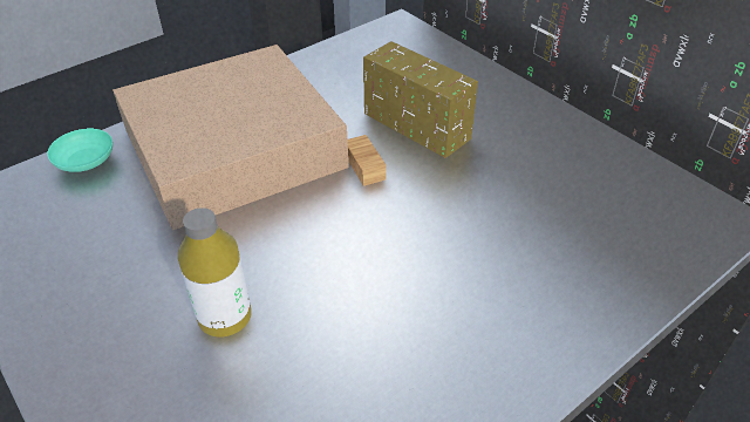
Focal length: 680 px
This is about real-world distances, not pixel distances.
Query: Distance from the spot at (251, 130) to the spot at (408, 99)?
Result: 21.6 cm
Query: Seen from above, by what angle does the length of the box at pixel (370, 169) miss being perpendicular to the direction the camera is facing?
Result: 68°
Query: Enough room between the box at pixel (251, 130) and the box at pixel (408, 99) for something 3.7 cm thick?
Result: yes
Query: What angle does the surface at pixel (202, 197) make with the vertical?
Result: 0°
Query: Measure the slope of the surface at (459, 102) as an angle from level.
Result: 89°
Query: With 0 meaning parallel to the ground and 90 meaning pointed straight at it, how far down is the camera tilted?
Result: 44°
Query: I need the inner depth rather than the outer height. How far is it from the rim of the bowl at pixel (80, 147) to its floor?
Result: 2.0 cm
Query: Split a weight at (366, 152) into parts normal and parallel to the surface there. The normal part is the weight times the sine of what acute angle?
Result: 90°
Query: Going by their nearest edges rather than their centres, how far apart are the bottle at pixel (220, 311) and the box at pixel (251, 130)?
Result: 12.4 cm
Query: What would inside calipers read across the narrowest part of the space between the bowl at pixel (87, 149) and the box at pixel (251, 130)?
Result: 2.3 cm
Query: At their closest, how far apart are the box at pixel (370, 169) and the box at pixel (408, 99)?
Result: 5.8 cm
